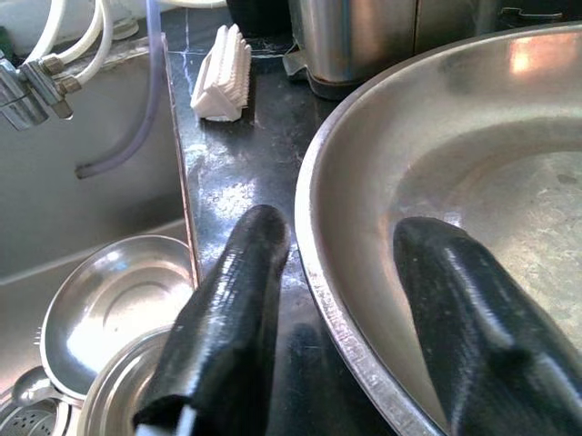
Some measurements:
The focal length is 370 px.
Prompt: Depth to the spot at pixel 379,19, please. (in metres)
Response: approximately 0.191 metres

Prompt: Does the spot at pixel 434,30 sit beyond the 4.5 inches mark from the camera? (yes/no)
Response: yes

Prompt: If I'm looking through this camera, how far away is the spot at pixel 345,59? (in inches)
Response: approximately 8.1 inches

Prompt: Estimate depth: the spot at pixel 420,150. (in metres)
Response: approximately 0.162 metres

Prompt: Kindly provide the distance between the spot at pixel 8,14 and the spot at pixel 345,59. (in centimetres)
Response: approximately 33.8 centimetres

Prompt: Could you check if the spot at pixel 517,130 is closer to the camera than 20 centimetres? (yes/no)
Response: yes

